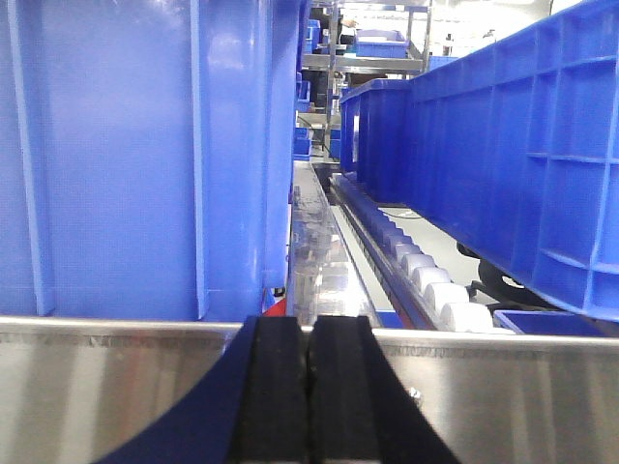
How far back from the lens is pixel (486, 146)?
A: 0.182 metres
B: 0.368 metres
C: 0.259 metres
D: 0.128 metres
B
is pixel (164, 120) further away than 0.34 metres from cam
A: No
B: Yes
A
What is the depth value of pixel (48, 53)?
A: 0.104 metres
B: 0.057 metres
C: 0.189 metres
C
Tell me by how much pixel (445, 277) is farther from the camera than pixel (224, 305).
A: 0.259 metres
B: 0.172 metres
B
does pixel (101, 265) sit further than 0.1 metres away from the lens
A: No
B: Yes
B
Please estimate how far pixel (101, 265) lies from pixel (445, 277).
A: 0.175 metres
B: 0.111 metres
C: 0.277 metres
C
